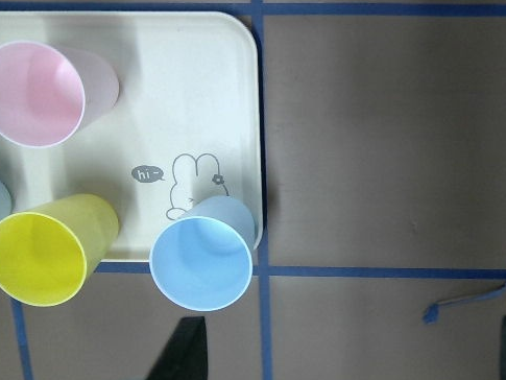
If the gripper pushed the yellow cup sideways away from itself, which way would the yellow cup slide, left or right, from the camera's view?

left

Would shifting the gripper to the right, as the camera sees it, shrink its sideways misalignment with the yellow cup?

no

